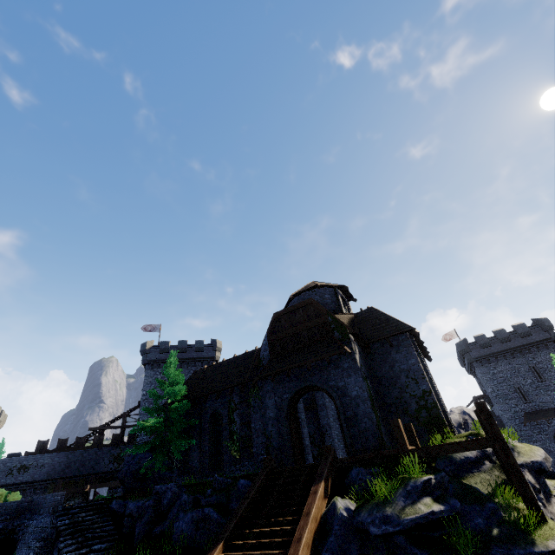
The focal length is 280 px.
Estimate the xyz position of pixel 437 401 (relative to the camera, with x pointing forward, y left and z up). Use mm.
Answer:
(15438, -8901, -6875)

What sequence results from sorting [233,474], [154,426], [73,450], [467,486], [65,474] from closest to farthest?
[467,486] < [233,474] < [154,426] < [65,474] < [73,450]

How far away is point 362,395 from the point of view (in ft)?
46.6

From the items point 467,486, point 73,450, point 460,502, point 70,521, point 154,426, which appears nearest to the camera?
point 460,502

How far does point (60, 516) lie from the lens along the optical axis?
1339cm

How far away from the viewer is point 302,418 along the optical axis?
18.5 m

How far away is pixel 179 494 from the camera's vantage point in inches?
505

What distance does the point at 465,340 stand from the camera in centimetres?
4238

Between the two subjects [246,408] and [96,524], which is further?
[246,408]

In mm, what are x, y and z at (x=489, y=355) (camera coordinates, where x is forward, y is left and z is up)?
(40156, -30682, -11231)

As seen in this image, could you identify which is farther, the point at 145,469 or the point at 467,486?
the point at 145,469

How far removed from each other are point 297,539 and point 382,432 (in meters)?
7.46

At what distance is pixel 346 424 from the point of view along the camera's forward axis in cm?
1382

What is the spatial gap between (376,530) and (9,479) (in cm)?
4306

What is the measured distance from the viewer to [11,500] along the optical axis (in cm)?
1666

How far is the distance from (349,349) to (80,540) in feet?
50.0

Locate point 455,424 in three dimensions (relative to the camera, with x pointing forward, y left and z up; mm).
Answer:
(19109, -12272, -10122)

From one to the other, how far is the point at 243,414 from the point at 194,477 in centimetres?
558

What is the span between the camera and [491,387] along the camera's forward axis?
38812mm

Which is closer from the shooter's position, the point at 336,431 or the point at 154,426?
the point at 154,426

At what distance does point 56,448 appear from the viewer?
113ft

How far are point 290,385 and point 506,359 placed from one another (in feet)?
129

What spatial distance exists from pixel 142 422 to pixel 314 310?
14.0 metres
